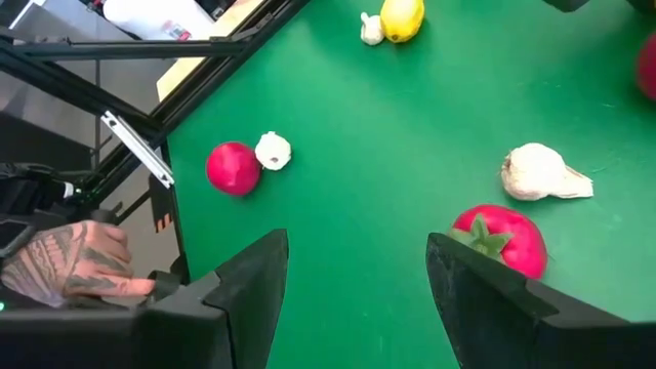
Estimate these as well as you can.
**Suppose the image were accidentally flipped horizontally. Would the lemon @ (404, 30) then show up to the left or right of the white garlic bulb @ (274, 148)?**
Left.

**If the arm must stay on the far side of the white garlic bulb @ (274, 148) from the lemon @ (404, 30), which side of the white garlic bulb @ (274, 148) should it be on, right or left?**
Left.

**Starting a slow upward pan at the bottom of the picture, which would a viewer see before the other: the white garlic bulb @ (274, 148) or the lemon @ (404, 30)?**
The white garlic bulb.

